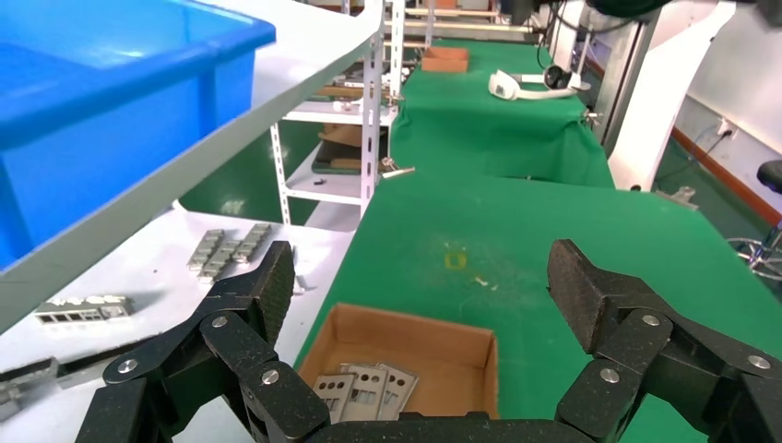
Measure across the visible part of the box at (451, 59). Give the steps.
Real span ≈ 17.5 cm
Endpoints: (423, 59), (468, 59)
Span in the image = 468 − 423 = 45 px
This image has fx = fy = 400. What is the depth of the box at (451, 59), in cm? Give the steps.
Depth = focal length × real span / span in the image = 400 × 17.5 / 45 = 155.6 cm
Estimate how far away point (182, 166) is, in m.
0.23
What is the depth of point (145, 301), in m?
0.66
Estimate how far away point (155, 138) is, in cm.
21.0
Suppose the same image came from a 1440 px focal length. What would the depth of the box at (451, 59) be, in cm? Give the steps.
Depth = focal length × real span / span in the image = 1440 × 17.5 / 45 = 560.0 cm
